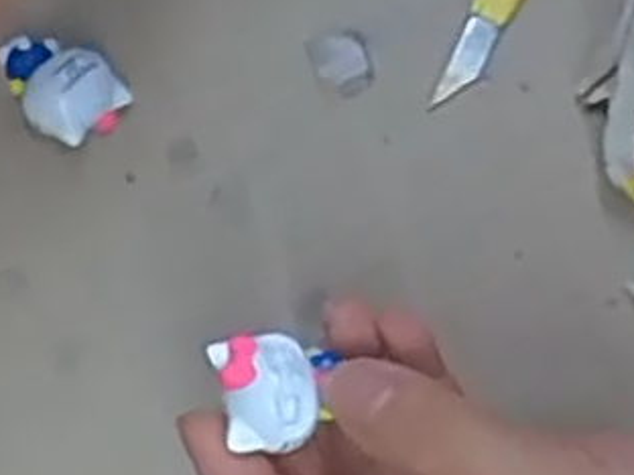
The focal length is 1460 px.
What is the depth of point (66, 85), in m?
0.384
